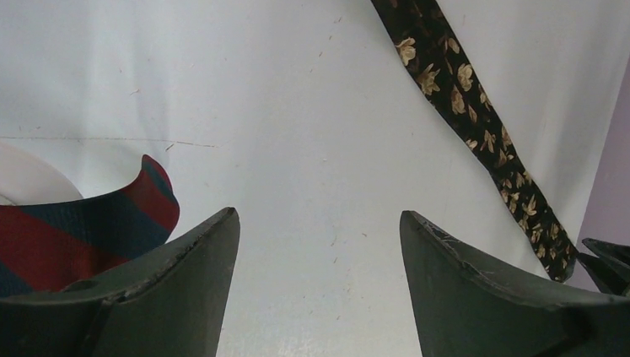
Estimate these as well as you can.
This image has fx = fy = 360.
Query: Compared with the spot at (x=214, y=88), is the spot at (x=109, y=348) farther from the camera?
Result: nope
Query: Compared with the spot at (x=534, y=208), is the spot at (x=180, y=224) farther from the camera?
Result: nope
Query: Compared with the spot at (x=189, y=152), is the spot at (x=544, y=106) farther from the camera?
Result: yep
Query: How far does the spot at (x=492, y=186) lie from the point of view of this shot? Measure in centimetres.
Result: 45.7 centimeters.
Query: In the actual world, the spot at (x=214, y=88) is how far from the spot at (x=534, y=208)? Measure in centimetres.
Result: Best guess: 46.9 centimeters.
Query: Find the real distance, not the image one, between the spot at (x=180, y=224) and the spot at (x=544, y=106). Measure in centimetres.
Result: Close to 48.8 centimeters.
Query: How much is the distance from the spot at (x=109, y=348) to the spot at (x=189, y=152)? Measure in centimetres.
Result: Roughly 18.8 centimeters.
